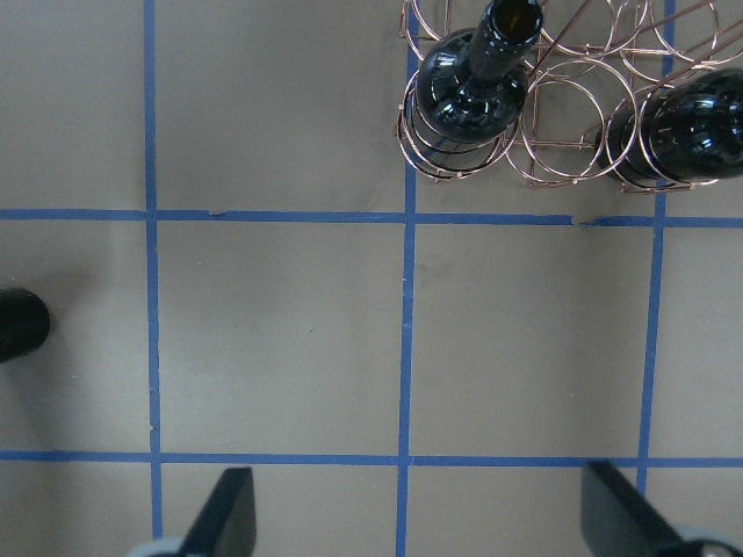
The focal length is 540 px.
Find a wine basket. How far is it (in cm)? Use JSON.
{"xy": [553, 147], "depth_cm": 50.3}
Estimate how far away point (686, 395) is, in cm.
52.6
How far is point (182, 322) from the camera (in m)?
0.517
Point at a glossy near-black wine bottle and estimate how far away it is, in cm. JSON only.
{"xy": [470, 87], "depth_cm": 31.9}
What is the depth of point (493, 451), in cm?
53.1
